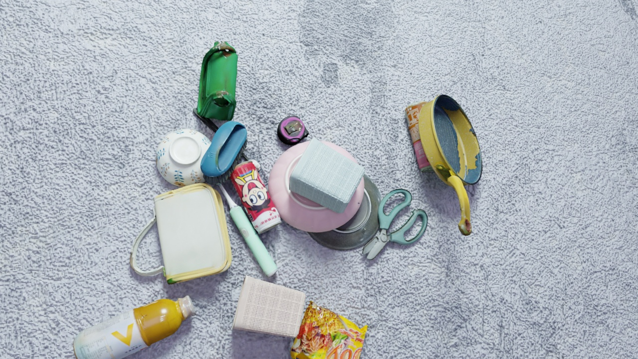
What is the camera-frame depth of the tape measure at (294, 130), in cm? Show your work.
Edge pixels: (280, 140), (302, 121)
True size parallel to the image plane ≈ 6.0 cm
Size in the image = √((302 − 280)² + (140 − 121)²) = 29 px
Focal length ≈ 460 px
Depth = focal length × true size / size in the image = 460 × 6.0 / 29 = 95.2 cm
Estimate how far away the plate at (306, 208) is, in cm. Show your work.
Edge pixels: (268, 185), (364, 185)
True size parallel to the image plane ≈ 18.9 cm
Size in the image = 364 − 268 = 96 px
Depth = focal length × true size / size in the image = 460 × 18.9 / 96 = 90.6 cm
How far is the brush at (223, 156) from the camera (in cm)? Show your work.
Edge pixels: (239, 122), (207, 183)
True size parallel to the image plane ≈ 12.6 cm
Size in the image = √((239 − 207)² + (183 − 122)²) = 69 px
Depth = focal length × true size / size in the image = 460 × 12.6 / 69 = 84.0 cm
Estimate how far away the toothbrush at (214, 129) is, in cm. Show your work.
Edge pixels: (193, 109), (249, 159)
True size parallel to the image plane ≈ 14.9 cm
Size in the image = √((249 − 193)² + (159 − 109)²) = 75 px
Depth = focal length × true size / size in the image = 460 × 14.9 / 75 = 91.4 cm
